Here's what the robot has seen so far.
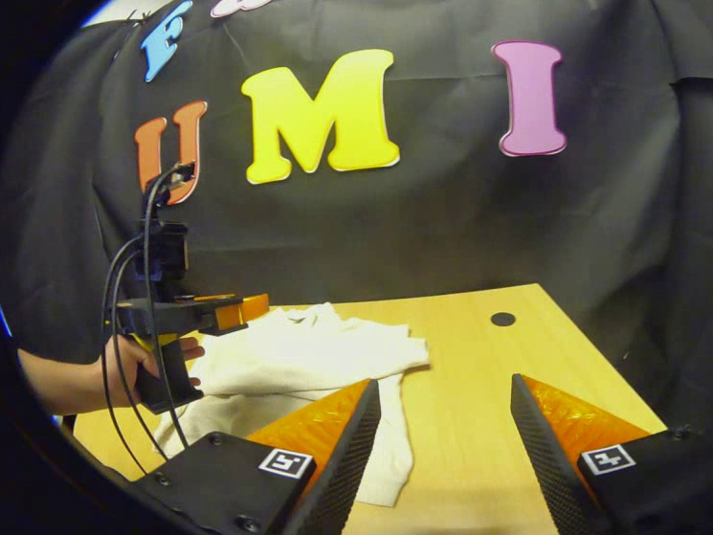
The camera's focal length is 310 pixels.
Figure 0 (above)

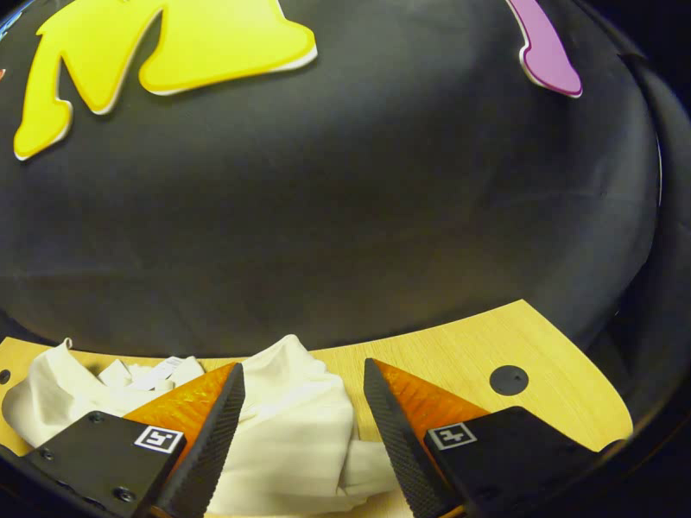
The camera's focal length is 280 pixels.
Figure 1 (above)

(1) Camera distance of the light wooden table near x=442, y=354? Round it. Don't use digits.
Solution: thirteen inches
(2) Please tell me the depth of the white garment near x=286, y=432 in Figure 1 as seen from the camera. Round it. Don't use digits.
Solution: nine inches
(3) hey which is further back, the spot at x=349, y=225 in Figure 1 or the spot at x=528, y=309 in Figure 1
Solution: the spot at x=528, y=309 in Figure 1
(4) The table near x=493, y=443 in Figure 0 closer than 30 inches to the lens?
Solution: yes
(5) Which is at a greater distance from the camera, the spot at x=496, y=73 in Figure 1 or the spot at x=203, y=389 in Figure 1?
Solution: the spot at x=496, y=73 in Figure 1
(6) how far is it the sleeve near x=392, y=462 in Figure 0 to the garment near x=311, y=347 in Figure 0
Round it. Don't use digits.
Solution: thirteen inches
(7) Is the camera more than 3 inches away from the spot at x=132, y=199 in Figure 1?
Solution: yes
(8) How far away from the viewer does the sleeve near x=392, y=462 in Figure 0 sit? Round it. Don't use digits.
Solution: twelve inches
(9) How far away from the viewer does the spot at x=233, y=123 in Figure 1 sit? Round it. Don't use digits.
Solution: seven inches
